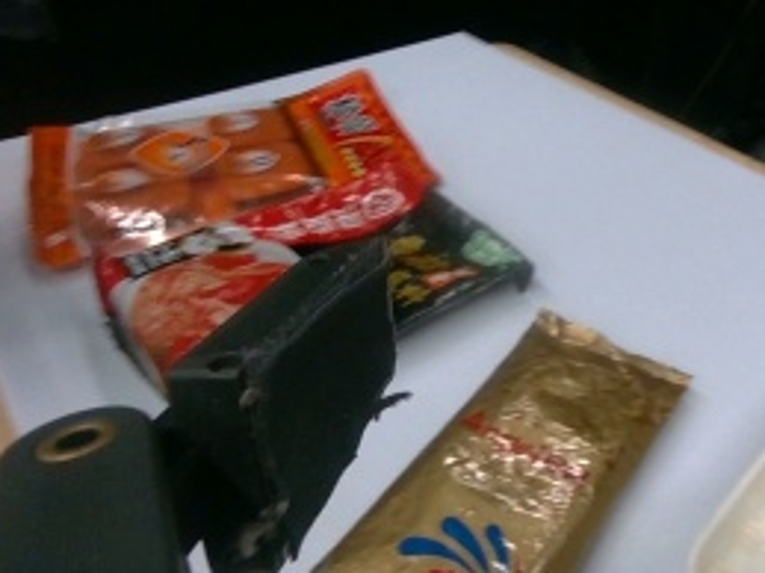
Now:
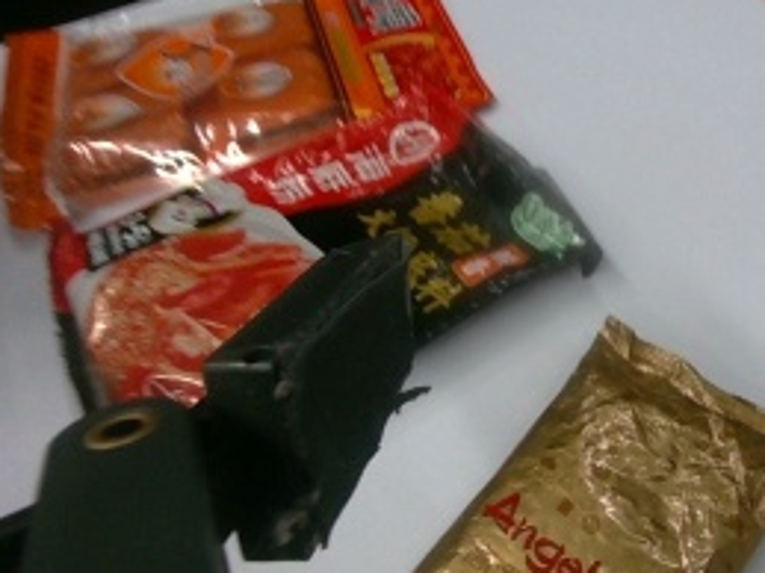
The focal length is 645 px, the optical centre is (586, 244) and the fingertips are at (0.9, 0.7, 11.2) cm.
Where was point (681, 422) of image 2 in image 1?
[598, 365]
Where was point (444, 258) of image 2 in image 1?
[415, 273]
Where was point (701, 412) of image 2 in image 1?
[612, 362]
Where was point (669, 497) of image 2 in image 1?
[592, 407]
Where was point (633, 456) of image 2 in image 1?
[565, 385]
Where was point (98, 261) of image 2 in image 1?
[139, 272]
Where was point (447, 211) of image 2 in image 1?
[413, 246]
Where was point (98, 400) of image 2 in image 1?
[145, 365]
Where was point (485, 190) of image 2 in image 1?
[442, 233]
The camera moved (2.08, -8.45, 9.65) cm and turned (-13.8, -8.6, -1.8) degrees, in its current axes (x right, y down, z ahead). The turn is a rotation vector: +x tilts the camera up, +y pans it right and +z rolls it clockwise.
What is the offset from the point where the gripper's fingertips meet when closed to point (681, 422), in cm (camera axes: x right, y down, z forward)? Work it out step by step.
Match in image 1: (598, 365)
Lens distortion: small
Corrected for the turn = (598, 365) rotated by (13.8, 8.6, 1.8) degrees = (694, 210)
Shift in y = 210 - 422 = -212 px
Pixels from centre = 210 - 244 = -34 px
Depth = (focal length * move down - pixels from centre * move ahead) / shift = (645 * (-8.45) - (-34) * 9.65) / (-212) = (-5450.25 - (-328.1)) / (-212) = -5122.15 / (-212) = 24.2 cm
Right of the camera = (x - centre x) * depth / focal length = (681 - 586) * 24.2 / 645 = 3.6 cm
Down from the camera = (y - centre y) * depth / focal length = (422 - 244) * 24.2 / 645 = 6.7 cm
From the fingertips = (right, down, depth) - fingertips = (3.6, 6.7, 24.2) - (0.9, 0.7, 11.2) = (2.7, 6.0, 13.0) cm
Between the fingers? no
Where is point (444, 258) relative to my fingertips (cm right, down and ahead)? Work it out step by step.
Match in image 1: (415, 273)
Lens distortion: small
Corrected for the turn = (415, 273) rotated by (13.8, 8.6, 1.8) degrees = (515, 113)
Shift in y = 113 - 258 = -145 px
Pixels from centre = 113 - 244 = -131 px
Depth = (focal length * move down - pixels from centre * move ahead) / shift = (645 * (-8.45) - (-131) * 9.65) / (-145) = (-5450.25 - (-1264.15)) / (-145) = -4186.1 / (-145) = 28.9 cm
Right of the camera = (x - centre x) * depth / focal length = (444 - 586) * 28.9 / 645 = -6.4 cm
Down from the camera = (y - centre y) * depth / focal length = (258 - 244) * 28.9 / 645 = 0.6 cm
From the fingertips = (right, down, depth) - fingertips = (-6.4, 0.6, 28.9) - (0.9, 0.7, 11.2) = (-7.3, -0.1, 17.7) cm
Between the fingers? no
